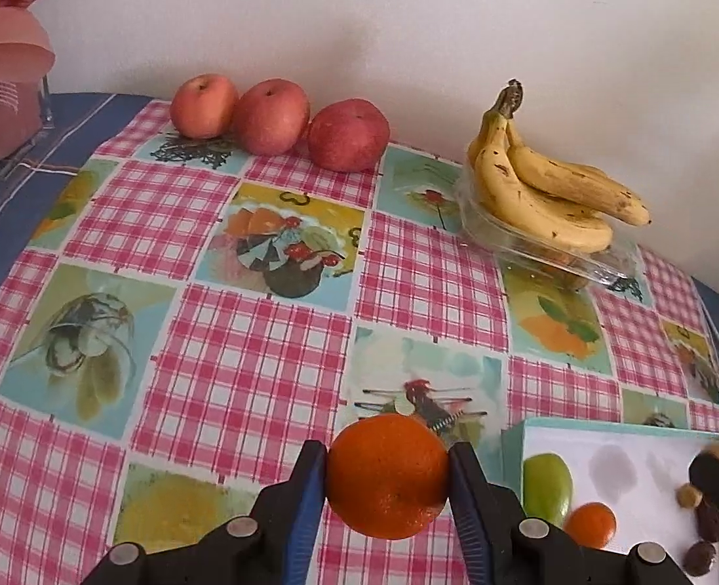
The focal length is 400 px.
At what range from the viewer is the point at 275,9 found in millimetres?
343

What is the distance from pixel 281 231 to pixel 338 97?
0.201 metres

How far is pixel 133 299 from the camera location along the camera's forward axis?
256 mm

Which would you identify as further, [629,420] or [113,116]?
[113,116]

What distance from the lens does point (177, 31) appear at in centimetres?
36.0

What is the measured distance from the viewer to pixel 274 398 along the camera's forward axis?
24.2 centimetres

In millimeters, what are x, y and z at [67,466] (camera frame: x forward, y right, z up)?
(181, -181, -98)

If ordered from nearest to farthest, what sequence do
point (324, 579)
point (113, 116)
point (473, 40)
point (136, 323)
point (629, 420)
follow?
point (324, 579)
point (136, 323)
point (629, 420)
point (473, 40)
point (113, 116)

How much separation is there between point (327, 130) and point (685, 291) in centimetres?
52.7

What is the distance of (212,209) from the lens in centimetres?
31.5

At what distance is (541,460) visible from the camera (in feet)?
0.715

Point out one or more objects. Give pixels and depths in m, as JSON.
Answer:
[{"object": "orange", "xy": [387, 475], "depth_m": 0.098}, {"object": "tray", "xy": [625, 441], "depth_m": 0.271}, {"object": "checked tablecloth", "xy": [245, 356], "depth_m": 0.253}]

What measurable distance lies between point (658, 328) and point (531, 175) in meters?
0.251

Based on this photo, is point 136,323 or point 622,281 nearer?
point 136,323

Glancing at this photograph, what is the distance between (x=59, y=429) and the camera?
0.191 metres

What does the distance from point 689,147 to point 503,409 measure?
0.419 metres

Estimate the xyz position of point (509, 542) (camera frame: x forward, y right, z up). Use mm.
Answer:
(63, 29, -48)

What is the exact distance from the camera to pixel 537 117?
39.1 cm
